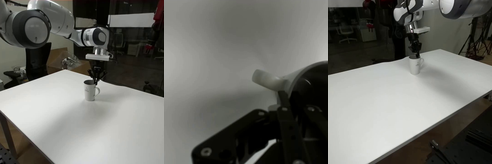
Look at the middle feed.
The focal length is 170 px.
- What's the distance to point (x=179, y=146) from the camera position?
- 29.3 centimeters
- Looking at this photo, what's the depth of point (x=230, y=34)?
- 27.9 centimeters
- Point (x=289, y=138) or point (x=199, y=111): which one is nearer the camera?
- point (x=289, y=138)
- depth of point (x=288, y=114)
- 11.9 centimeters
